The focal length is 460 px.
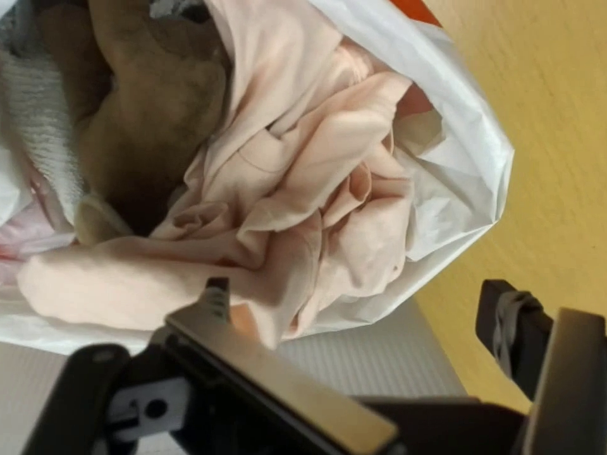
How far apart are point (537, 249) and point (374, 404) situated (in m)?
0.39

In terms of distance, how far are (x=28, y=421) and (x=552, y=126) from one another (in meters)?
0.43

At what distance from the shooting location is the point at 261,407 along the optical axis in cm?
8.3

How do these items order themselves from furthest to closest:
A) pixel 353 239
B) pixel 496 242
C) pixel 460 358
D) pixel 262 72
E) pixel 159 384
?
1. pixel 460 358
2. pixel 496 242
3. pixel 353 239
4. pixel 262 72
5. pixel 159 384

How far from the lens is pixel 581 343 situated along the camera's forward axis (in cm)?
11.1

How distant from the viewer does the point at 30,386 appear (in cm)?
32.9

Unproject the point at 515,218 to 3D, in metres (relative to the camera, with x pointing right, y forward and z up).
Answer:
(0.175, 0.401, 0.008)

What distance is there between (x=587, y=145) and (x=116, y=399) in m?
0.39

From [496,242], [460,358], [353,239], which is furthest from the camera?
[460,358]

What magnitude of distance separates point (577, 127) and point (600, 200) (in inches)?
3.20

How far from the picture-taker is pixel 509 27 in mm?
304

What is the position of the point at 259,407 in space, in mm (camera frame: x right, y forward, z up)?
(-8, 84, -33)

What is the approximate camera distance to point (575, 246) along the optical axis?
1.415 ft

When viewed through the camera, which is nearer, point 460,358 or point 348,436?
point 348,436

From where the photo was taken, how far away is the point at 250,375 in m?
0.09

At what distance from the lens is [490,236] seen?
16.16 inches

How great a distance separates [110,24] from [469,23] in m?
0.22

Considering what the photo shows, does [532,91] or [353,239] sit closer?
[353,239]

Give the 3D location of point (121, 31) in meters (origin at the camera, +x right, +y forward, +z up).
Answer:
(-0.078, 0.193, 0.084)

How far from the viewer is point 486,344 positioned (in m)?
0.16

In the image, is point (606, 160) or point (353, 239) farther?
point (606, 160)

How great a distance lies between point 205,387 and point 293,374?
0.065 ft

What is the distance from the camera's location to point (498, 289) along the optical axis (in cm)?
15.5
